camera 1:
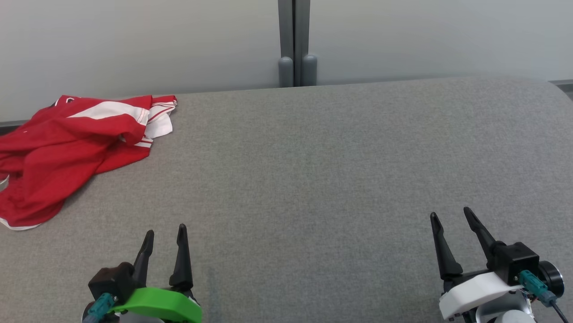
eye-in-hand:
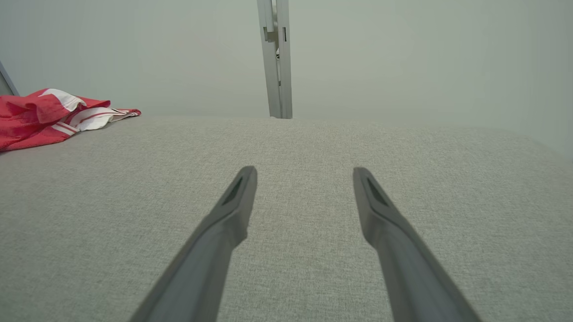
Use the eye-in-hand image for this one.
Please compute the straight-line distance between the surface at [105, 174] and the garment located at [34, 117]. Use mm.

258 mm.

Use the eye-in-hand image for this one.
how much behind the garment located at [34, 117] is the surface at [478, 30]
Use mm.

129 mm.

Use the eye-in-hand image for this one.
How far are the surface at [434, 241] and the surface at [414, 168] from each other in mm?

112 mm.

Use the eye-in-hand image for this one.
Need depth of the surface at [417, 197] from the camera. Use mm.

261 mm.

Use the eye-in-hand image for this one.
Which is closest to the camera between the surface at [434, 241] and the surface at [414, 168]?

The surface at [434, 241].

